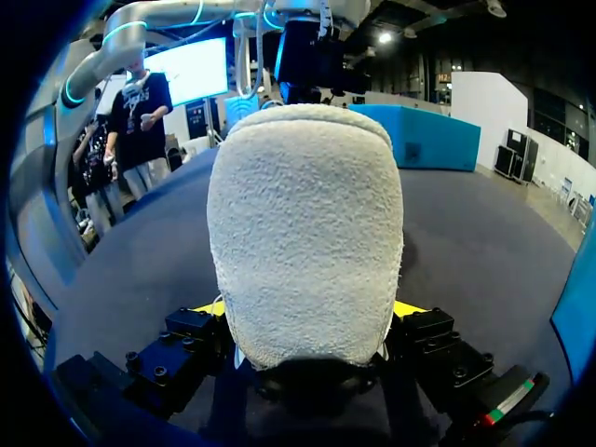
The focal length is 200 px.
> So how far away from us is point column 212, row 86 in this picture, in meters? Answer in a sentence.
The z-distance from the camera to point column 212, row 86 is 1.30 m.
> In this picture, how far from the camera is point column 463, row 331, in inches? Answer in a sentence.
In this image, the depth of point column 463, row 331 is roughly 4 in.
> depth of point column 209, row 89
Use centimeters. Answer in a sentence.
In camera coordinates, point column 209, row 89 has a depth of 131 cm.
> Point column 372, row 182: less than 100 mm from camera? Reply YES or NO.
YES
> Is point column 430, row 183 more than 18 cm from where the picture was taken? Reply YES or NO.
YES
